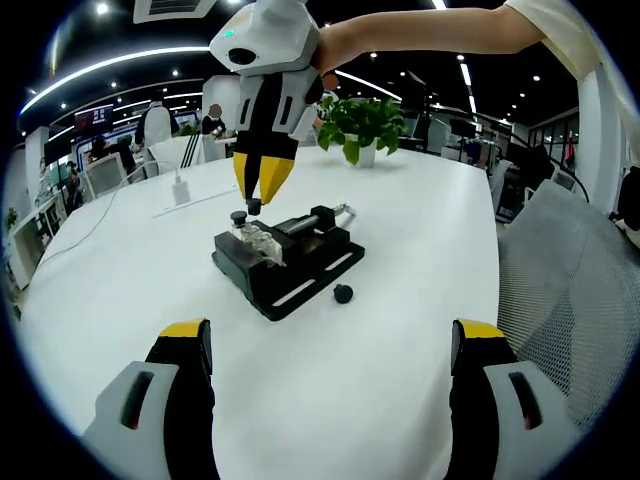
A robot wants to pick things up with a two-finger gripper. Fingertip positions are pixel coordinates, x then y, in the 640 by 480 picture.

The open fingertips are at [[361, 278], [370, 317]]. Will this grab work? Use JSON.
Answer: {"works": false, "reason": "misses"}

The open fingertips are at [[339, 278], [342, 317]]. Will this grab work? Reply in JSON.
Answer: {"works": true}

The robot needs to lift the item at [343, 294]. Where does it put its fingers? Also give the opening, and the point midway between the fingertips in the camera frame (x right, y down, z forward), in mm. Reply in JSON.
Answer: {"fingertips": [[340, 315], [341, 280]], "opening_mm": 48, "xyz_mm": [14, 61, 198]}

